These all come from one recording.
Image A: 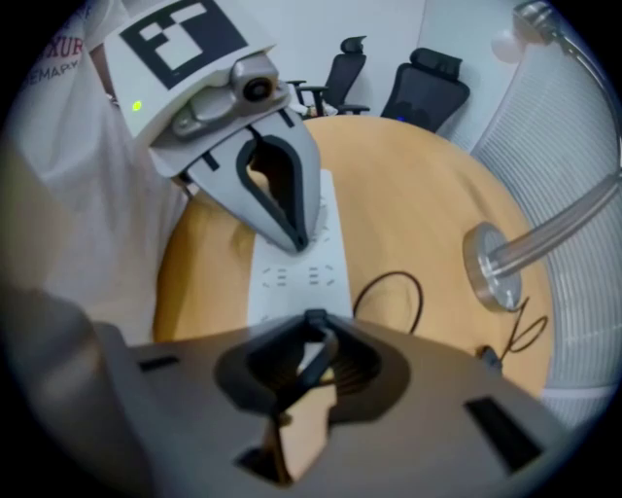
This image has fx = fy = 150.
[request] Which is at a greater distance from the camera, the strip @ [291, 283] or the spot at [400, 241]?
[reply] The spot at [400, 241] is the farther one.
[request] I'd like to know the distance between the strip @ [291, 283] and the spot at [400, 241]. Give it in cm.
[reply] It's about 15 centimetres.
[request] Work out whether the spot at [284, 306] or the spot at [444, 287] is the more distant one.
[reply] The spot at [444, 287] is further away.
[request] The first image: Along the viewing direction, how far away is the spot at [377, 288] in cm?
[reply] Depth: 15 centimetres.
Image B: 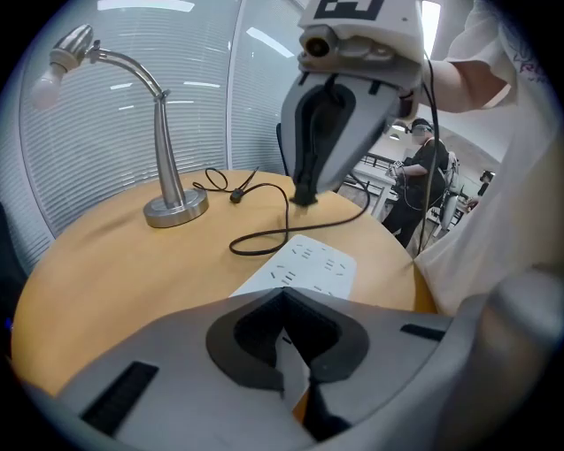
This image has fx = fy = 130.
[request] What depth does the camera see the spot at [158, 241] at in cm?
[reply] The camera is 18 centimetres from the spot at [158, 241].
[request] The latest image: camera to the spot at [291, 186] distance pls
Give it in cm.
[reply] 47 centimetres or so.
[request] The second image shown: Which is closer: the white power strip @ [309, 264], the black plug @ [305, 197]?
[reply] The black plug.
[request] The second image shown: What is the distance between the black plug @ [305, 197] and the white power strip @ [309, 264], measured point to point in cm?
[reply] Best guess: 8 centimetres.
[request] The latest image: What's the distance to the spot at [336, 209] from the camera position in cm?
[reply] Roughly 34 centimetres.
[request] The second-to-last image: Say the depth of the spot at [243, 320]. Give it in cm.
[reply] 14 centimetres, roughly.
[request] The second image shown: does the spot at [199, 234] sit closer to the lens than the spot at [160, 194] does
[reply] Yes
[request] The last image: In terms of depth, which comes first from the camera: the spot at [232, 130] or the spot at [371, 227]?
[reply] Looks like the spot at [371, 227].
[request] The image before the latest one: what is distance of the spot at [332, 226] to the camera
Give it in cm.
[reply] It's 15 centimetres away.
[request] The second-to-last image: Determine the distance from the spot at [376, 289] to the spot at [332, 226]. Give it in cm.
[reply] Somewhere around 8 centimetres.
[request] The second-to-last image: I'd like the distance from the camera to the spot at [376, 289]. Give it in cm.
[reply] Roughly 15 centimetres from the viewpoint.
